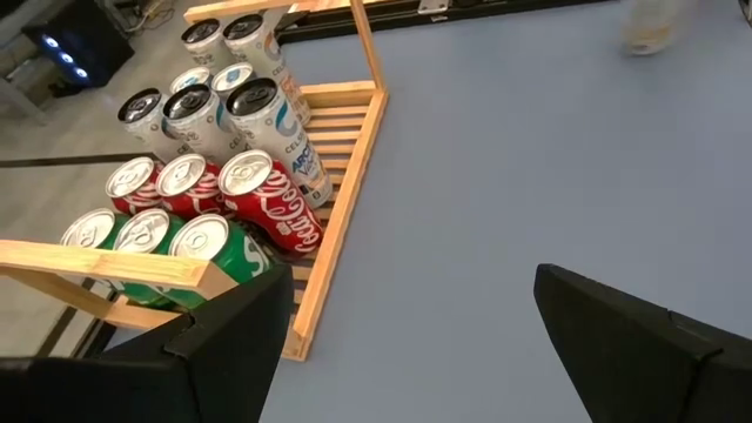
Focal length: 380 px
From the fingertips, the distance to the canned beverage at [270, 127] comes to 10.9 inches.
